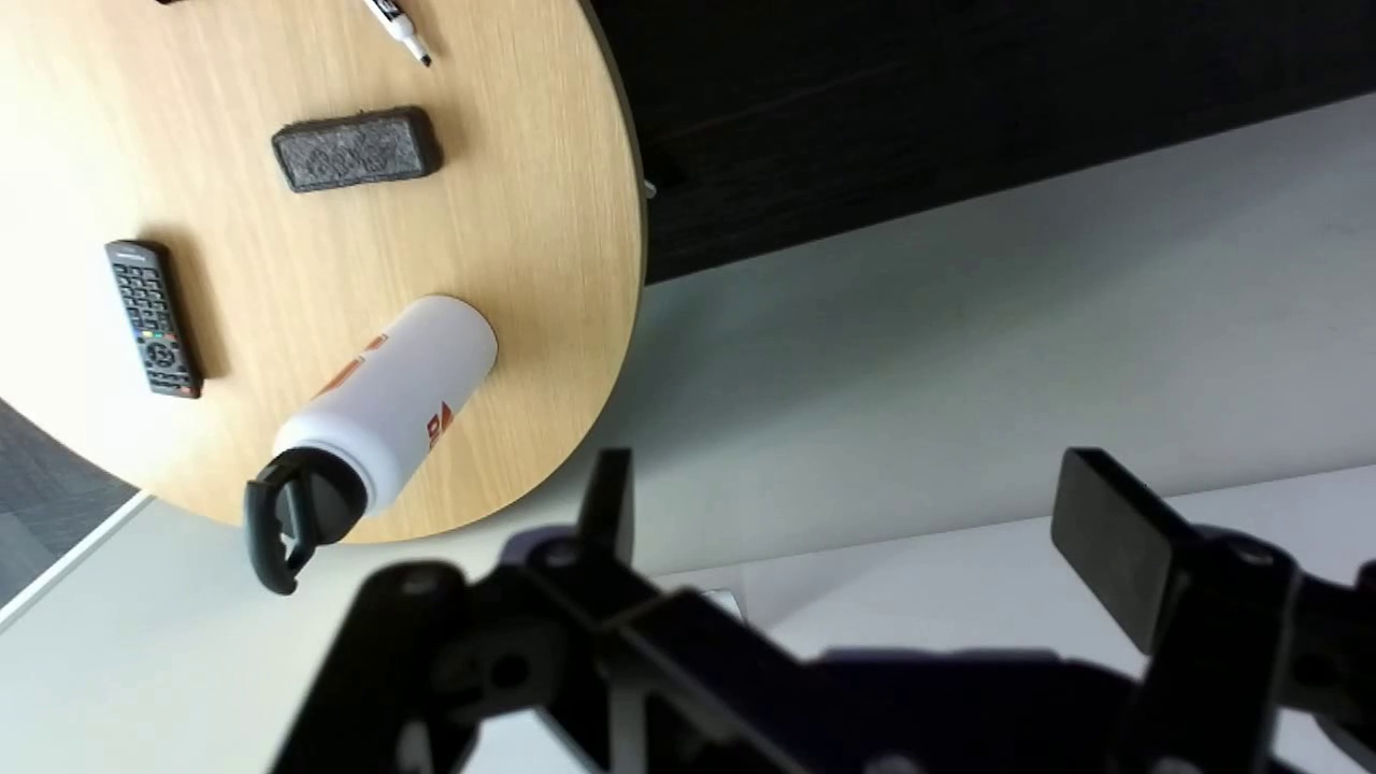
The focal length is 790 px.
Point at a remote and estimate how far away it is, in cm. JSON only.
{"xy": [156, 316], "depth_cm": 73.6}
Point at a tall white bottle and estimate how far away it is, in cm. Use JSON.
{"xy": [403, 388], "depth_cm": 60.6}
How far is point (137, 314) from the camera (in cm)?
73.7
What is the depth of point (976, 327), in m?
0.92
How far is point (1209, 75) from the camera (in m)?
1.15
